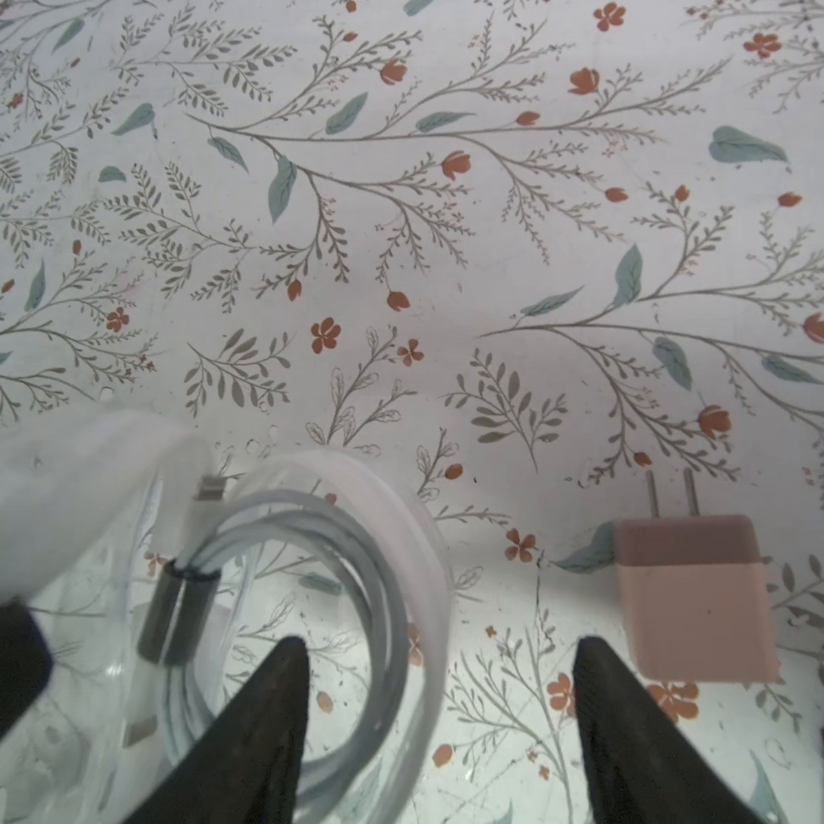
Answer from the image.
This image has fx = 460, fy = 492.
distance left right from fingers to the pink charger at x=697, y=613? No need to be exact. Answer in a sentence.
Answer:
To line the gripper up with the pink charger at x=697, y=613, it needs to move 8 cm right.
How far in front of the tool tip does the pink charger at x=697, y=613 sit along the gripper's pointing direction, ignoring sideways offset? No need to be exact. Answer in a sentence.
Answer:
Counting only the direction the gripper points, the pink charger at x=697, y=613 is ahead of the jaw tips by 4 cm.
